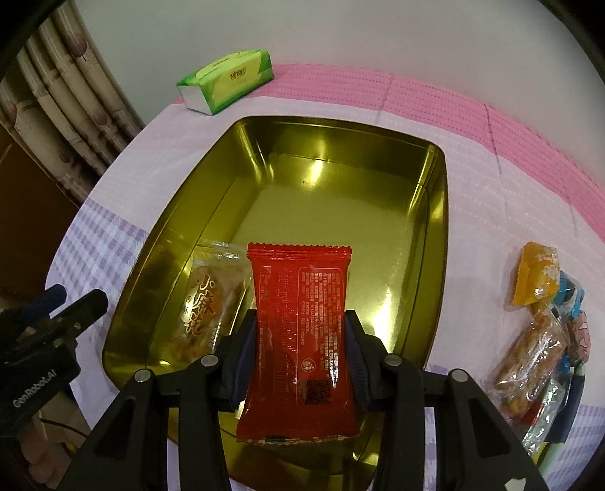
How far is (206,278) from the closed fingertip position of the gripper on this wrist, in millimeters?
73

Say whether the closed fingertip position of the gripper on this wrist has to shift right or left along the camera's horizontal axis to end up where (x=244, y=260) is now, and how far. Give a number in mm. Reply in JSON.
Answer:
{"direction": "left", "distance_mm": 40}

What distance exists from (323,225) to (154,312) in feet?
0.486

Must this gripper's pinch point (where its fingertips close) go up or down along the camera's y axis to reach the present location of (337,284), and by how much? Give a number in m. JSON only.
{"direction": "up", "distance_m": 0.023}

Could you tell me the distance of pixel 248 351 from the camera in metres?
0.092

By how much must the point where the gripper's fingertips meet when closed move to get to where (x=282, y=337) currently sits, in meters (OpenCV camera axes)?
(-0.010, 0.001, -0.024)

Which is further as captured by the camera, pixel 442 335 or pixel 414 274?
pixel 414 274

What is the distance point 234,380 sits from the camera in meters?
0.071

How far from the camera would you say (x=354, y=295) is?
154 millimetres

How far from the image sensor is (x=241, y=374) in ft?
0.259

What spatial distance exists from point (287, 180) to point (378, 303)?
0.424 ft

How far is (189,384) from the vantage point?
6.3 centimetres

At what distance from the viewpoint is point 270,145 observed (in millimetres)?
207

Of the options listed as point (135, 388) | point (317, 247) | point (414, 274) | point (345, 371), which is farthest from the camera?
point (414, 274)

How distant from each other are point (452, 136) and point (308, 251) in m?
0.234

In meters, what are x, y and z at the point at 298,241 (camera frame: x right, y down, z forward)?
(-0.001, -0.012, 0.175)

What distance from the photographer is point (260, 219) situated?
189mm

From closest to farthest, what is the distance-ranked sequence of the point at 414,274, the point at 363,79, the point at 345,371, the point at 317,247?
the point at 345,371, the point at 317,247, the point at 414,274, the point at 363,79

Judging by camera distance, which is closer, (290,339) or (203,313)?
(290,339)

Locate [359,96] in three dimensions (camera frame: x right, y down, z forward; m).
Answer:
(0.080, -0.219, 0.256)

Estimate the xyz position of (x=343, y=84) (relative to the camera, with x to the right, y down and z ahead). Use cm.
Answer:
(6.5, -25.6, 27.4)

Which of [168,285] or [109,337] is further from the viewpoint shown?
[168,285]

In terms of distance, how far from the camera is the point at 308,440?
0.084m

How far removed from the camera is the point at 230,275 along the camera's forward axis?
15.5 centimetres

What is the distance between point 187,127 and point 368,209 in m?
0.297

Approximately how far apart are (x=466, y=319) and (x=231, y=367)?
153 millimetres

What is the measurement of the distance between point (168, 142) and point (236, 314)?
0.960 feet
